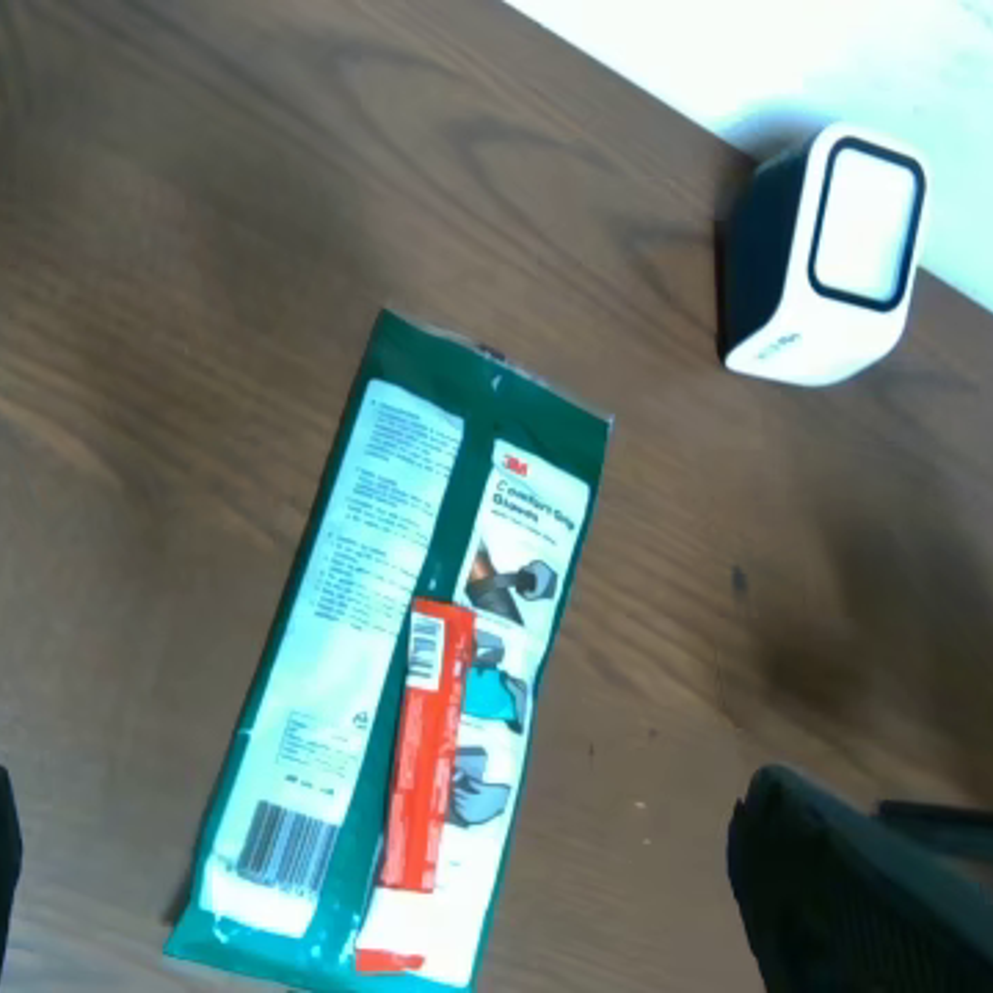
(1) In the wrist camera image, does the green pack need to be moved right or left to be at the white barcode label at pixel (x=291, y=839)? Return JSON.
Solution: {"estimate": "left"}
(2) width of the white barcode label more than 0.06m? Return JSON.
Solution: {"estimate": false}
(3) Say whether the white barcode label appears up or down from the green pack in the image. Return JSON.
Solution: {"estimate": "down"}
